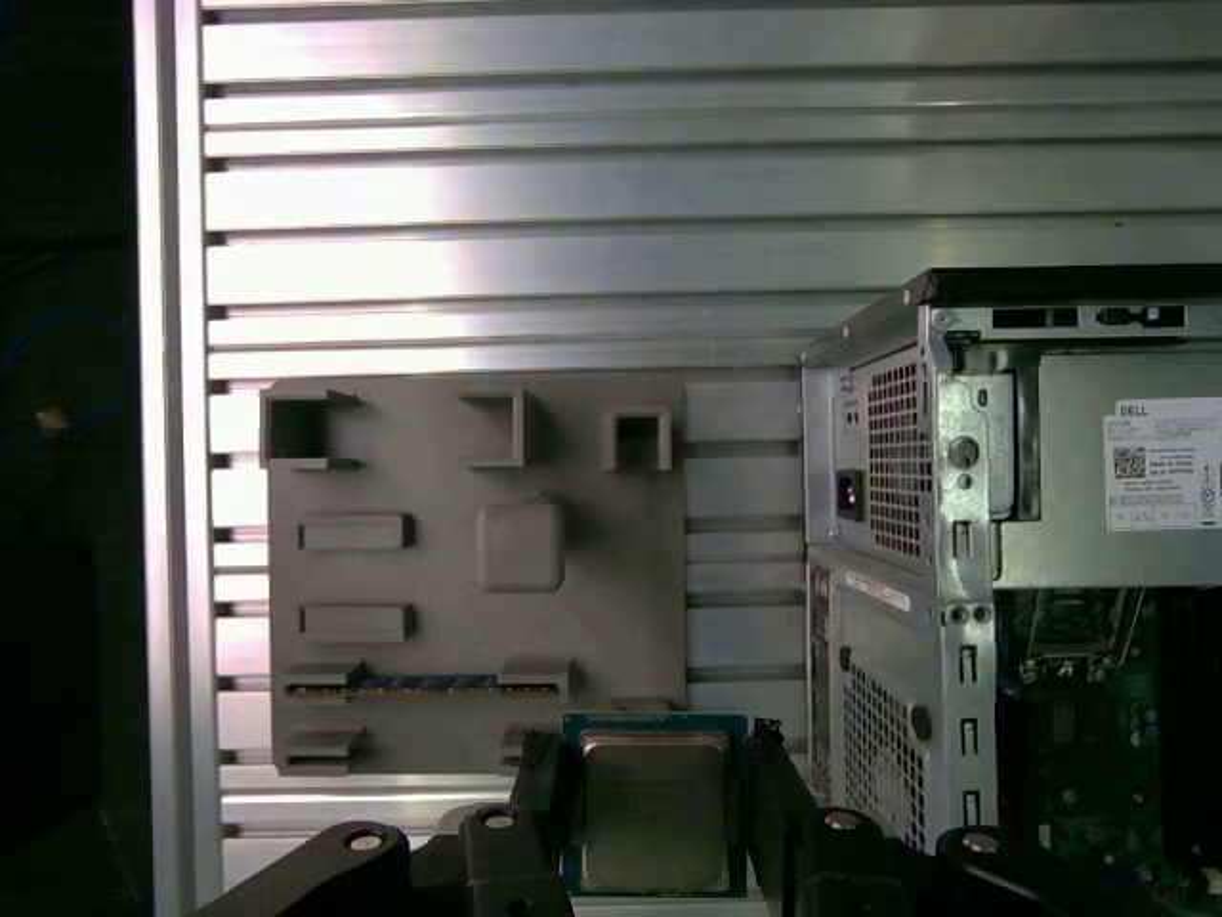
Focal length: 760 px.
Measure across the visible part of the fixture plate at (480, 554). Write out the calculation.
True span: about 21.9 cm
Edges: (269, 578), (687, 567)
Apparent span = sqrt((687 - 269)^2 + (578 - 567)^2) = 418 px
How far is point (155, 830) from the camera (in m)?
0.41
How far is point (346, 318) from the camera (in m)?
0.40
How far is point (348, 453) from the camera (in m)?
0.40
